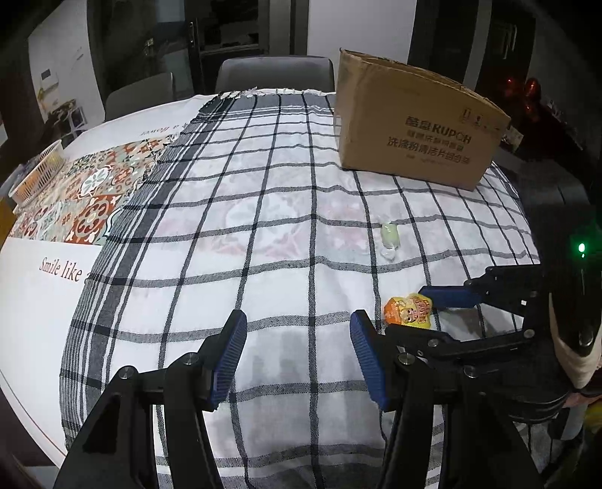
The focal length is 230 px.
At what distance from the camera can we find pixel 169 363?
147mm

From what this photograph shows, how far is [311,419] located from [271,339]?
6.8cm

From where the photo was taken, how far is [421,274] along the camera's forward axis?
200 mm

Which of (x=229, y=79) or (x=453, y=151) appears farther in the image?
(x=229, y=79)

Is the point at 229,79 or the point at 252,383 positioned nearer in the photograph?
the point at 252,383

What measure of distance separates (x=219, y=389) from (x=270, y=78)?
76.7 centimetres

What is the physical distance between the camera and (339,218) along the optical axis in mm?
237

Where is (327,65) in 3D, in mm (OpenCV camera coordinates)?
(88, -580, 525)

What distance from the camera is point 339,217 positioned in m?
0.238

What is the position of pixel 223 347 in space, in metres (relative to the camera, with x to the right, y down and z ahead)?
(-0.031, 0.038, 0.086)

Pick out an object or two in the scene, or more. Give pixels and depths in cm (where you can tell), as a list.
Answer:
- black-and-white checked cloth [271, 210]: 24.2 cm
- patterned tile-print mat [87, 192]

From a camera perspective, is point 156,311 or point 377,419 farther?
point 156,311

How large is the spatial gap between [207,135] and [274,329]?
36.6 centimetres

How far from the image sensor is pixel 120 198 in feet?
0.858

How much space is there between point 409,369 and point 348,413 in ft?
0.306

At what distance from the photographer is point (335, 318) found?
175 millimetres

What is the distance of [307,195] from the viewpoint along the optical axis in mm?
258

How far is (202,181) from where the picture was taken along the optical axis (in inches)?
10.71
